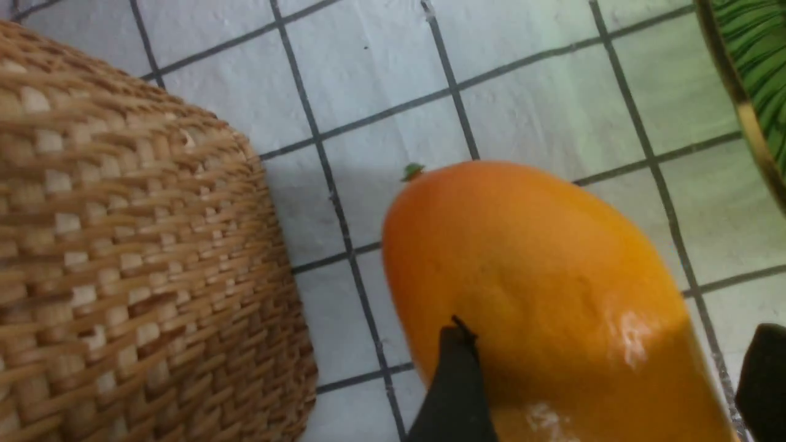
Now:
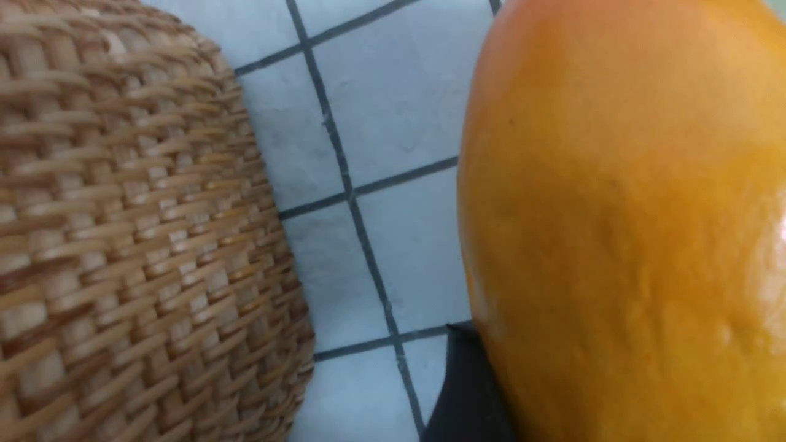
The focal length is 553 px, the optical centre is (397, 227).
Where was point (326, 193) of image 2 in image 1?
[330, 253]
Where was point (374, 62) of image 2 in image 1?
[371, 153]
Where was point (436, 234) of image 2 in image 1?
hidden
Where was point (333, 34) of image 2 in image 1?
[340, 131]
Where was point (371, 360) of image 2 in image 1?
[365, 390]
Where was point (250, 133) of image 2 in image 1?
[270, 205]
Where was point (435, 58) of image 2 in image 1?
[418, 152]
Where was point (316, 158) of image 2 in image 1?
[323, 225]
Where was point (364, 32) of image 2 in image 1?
[364, 131]
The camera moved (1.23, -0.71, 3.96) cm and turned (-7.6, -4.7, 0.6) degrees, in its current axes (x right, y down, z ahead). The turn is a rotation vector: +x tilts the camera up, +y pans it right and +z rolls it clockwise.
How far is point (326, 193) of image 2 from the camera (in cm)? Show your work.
Same point in image 1: (330, 253)
Lens distortion: small
Corrected for the turn = (330, 253) rotated by (7.6, 4.7, -0.6) degrees = (376, 180)
Disparity in x = 376 - 326 = 50 px
Pixels from centre = 376 - 397 = -21 px
Depth = (focal length * move right - pixels from centre * move ahead) / disparity = (553 * 1.23 - (-21) * 3.96) / 50 = (680.19 - (-83.16)) / 50 = 763.35 / 50 = 15.3 cm
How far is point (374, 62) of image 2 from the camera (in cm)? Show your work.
Same point in image 1: (371, 153)
Lens distortion: small
Corrected for the turn = (371, 153) rotated by (7.6, 4.7, -0.6) degrees = (415, 77)
Disparity in x = 415 - 374 = 41 px
Pixels from centre = 415 - 397 = 18 px
Depth = (focal length * move right - pixels from centre * move ahead) / disparity = (553 * 1.23 - 18 * 3.96) / 41 = (680.19 - 71.28) / 41 = 608.91 / 41 = 14.9 cm
